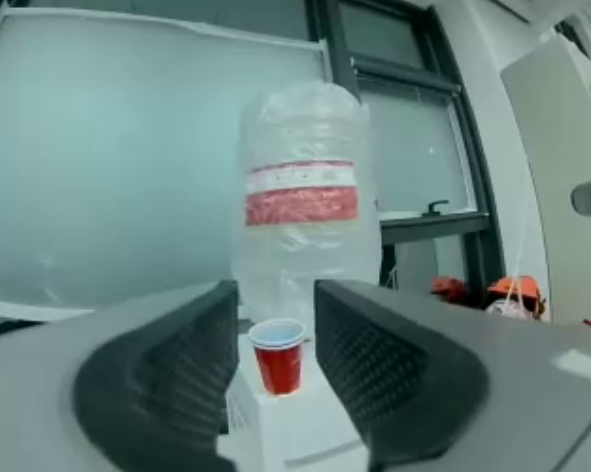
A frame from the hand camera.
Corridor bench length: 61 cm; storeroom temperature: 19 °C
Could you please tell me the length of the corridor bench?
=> 61 cm
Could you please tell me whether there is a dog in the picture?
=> No, there isn't.
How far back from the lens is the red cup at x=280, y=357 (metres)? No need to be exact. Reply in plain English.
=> The red cup at x=280, y=357 sits about 0.36 meters away.
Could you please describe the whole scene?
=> Two dark, textured gripper fingers reach in from the bottom of the view, with a small cup on a white surface between them. Behind it stands a tall, translucent object with a coloured band around it. The background has a large pale panel, dark-framed windows and some orange items at the right.
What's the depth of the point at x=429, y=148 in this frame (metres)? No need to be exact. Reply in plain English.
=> Roughly 1.49 meters.
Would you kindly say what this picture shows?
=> It shows a close view from between two dark gripper fingers, with a small cup in front of a large, clear plastic-covered object indoors.
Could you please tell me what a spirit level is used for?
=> A spirit level is used to check whether a surface is perfectly horizontal or vertical.
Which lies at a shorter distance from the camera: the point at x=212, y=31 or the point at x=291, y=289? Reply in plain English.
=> the point at x=291, y=289
